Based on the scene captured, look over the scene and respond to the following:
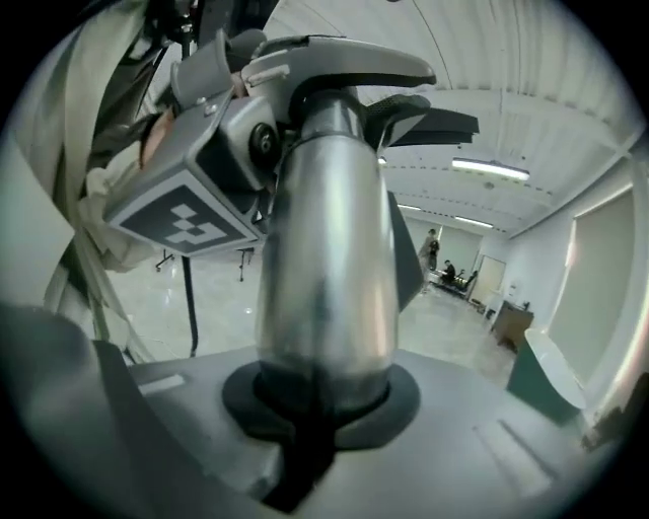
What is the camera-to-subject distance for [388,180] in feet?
13.12
